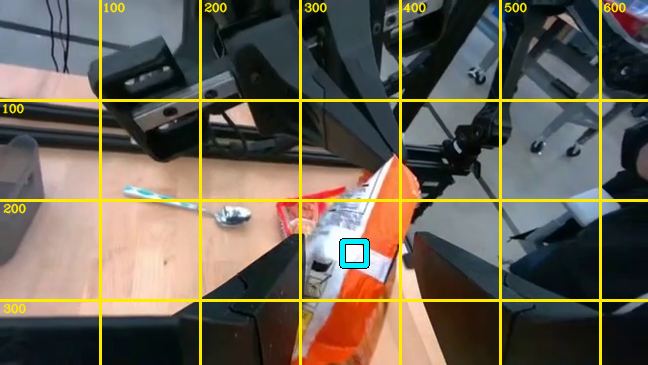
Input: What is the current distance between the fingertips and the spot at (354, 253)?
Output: 0.003 m.
